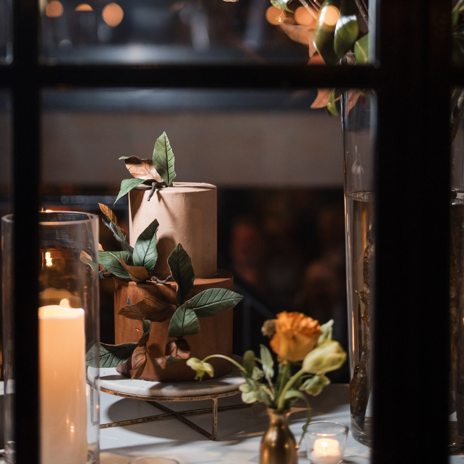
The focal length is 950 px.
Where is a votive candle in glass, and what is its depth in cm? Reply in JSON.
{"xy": [325, 443], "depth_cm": 120.2}
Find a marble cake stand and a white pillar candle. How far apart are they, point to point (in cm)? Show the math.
Marble cake stand: pixel (174, 396), depth: about 125.3 cm
White pillar candle: pixel (63, 388), depth: about 118.4 cm
Gap across the image: about 13.9 cm
Depth gap = 125.3 - 118.4 = 6.9 cm
Total distance = sqrt(gap across the image^2 + depth gap^2) = sqrt(13.9^2 + 6.9^2) = 15.5 cm
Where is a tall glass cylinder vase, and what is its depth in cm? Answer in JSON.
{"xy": [60, 347], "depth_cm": 119.0}
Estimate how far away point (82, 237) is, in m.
1.231
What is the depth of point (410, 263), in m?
1.048
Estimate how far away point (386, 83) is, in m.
1.050
